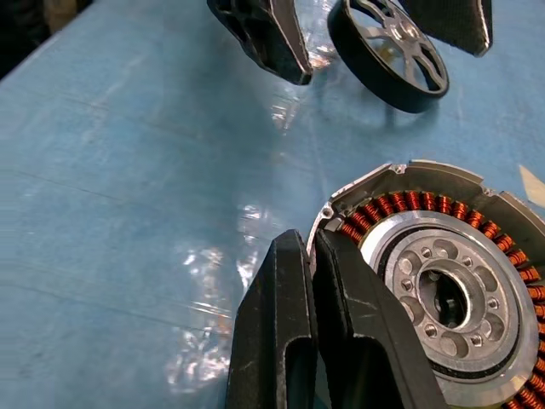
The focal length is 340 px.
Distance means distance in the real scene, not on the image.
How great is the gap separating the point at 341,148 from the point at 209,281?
0.096 metres

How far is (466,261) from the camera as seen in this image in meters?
0.110

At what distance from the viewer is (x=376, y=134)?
7.22 inches

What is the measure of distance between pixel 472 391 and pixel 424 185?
67 mm

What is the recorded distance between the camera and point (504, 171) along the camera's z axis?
0.625 feet

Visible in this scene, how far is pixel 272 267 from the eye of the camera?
0.075 metres

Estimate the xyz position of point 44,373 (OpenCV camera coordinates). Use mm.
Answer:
(-66, 49, 98)

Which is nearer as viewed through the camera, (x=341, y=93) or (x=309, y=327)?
(x=309, y=327)

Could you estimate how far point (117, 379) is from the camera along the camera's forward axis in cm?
10.1

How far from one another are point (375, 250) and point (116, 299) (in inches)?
3.46

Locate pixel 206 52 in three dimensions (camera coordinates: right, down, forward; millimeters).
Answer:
(-35, -88, 189)

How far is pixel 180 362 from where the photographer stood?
107 millimetres

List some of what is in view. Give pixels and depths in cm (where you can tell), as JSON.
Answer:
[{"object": "spoked rotor", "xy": [387, 51], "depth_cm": 18.4}, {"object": "wall", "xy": [310, 242]}]

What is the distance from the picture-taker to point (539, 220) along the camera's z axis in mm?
114

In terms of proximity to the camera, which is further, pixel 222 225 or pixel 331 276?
pixel 222 225

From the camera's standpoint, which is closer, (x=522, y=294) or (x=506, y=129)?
(x=522, y=294)

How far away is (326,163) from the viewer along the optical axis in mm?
163

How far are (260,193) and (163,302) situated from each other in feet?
0.193
